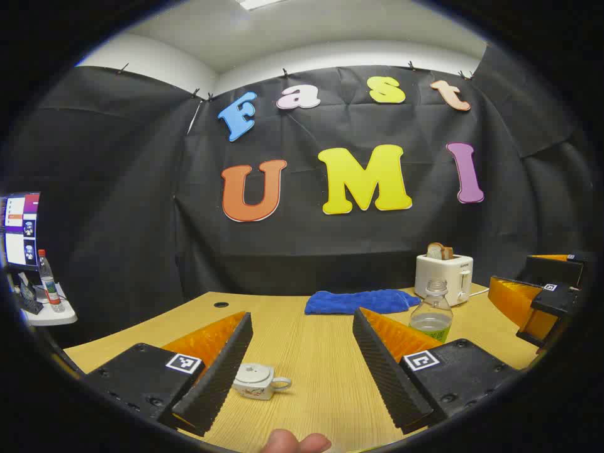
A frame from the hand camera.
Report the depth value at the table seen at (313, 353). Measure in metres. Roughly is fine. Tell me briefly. Somewhere near 0.33 m.
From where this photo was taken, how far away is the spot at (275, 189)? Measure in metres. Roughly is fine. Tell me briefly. 0.80 m from the camera.
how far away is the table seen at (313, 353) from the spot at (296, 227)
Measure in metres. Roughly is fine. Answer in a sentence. The distance is about 0.51 m.
